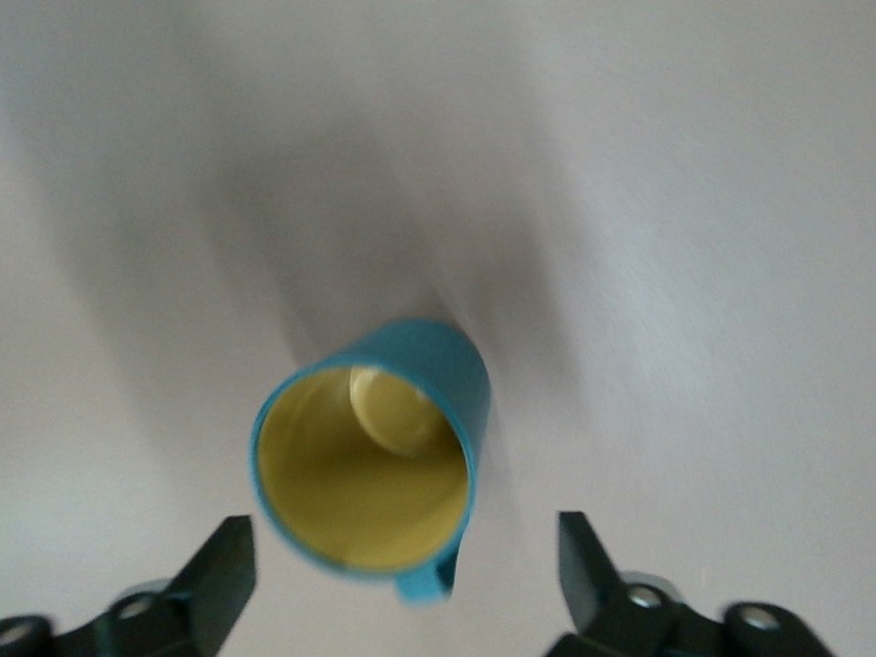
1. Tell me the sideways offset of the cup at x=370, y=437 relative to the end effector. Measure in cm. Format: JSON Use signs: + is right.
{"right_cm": -2.3}
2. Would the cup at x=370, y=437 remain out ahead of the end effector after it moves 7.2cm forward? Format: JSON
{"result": true}
